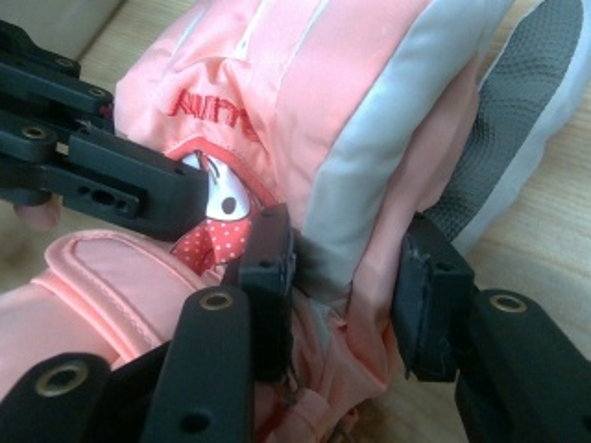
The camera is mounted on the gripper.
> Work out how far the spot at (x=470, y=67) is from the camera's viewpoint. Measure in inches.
3.1
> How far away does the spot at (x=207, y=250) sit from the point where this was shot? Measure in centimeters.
9.4
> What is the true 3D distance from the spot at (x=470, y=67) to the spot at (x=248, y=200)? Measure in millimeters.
54
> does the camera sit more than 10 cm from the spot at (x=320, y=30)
no
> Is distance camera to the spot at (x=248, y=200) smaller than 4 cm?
no
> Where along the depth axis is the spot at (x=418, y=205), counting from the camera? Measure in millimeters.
92
